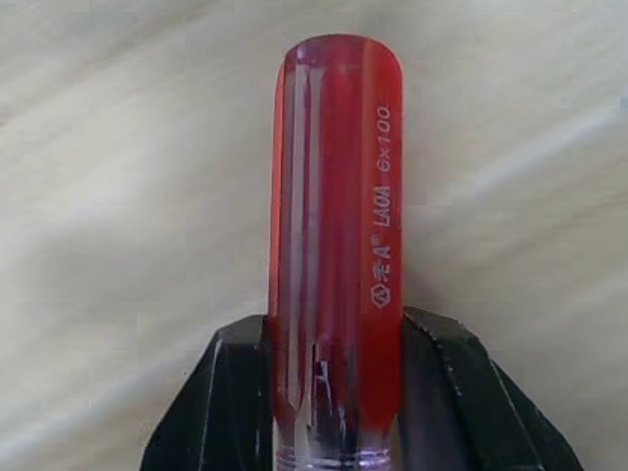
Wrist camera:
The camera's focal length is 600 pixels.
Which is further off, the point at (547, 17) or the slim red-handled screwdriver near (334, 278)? the point at (547, 17)
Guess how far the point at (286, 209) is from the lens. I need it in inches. 3.9 inches
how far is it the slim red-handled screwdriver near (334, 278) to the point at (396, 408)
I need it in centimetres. 2.4 centimetres
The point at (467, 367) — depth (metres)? 0.079 metres
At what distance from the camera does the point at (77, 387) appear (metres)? 0.115 metres
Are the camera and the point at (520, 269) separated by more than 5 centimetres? yes
